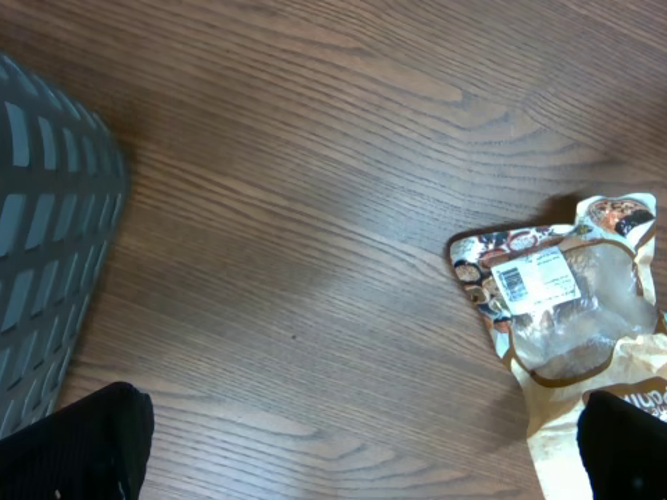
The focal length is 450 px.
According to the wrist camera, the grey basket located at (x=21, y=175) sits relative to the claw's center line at 0.02 metres up.
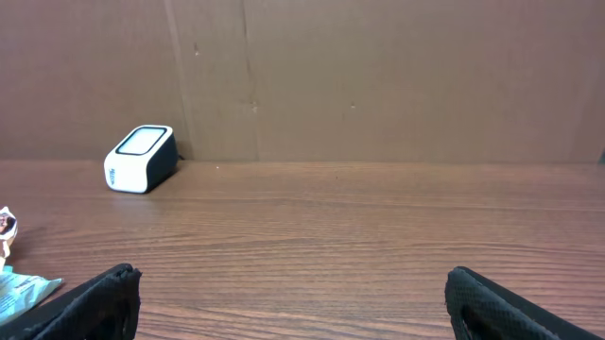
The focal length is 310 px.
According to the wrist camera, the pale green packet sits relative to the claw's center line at 0.17 metres down.
